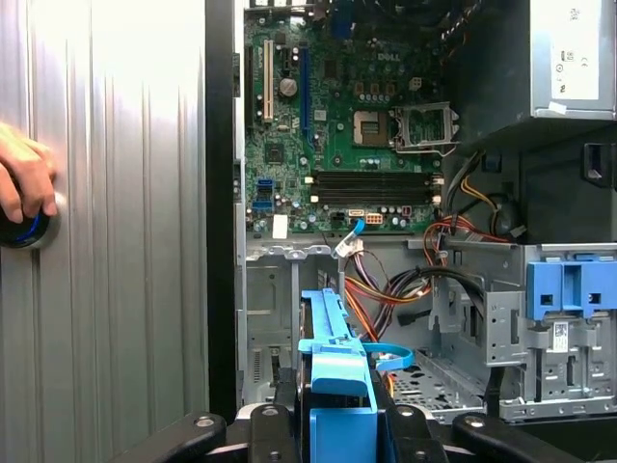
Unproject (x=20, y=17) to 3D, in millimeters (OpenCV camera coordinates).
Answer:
(-309, -235, 406)

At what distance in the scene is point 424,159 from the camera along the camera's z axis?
44.3cm

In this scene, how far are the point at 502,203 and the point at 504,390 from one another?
233 millimetres

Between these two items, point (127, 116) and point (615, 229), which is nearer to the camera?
point (615, 229)

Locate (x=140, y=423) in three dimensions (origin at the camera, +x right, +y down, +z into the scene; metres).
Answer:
(-0.192, 0.214, 0.431)

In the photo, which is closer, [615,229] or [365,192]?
[615,229]

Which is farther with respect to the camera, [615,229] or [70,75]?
[70,75]

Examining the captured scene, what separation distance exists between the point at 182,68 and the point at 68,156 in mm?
159

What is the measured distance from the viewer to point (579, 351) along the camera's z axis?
314 mm

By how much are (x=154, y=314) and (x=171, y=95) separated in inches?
9.78

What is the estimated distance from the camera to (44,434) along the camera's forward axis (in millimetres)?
418

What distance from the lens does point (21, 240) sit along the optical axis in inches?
15.19

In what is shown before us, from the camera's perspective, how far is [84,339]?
1.384ft

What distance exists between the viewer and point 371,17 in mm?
374

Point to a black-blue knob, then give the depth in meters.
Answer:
(26, 232), 0.384 meters

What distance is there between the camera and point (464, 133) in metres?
0.411

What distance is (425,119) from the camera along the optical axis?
44.2cm

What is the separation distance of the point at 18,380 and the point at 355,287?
0.380m
